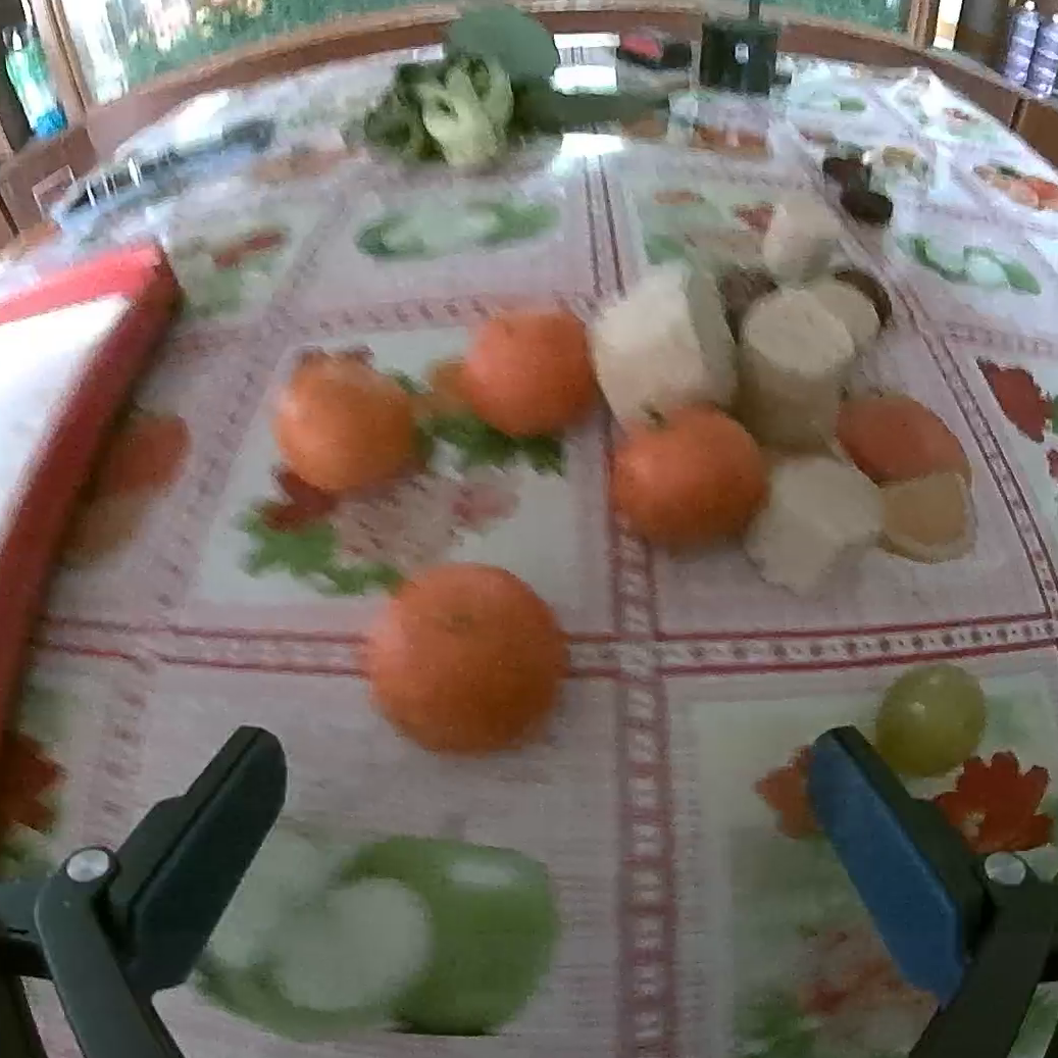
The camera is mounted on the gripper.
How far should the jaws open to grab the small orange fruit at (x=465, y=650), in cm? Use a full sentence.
The width of the small orange fruit at (x=465, y=650) is 3.5 cm.
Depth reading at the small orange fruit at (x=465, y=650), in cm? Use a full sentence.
The depth at the small orange fruit at (x=465, y=650) is 10.2 cm.
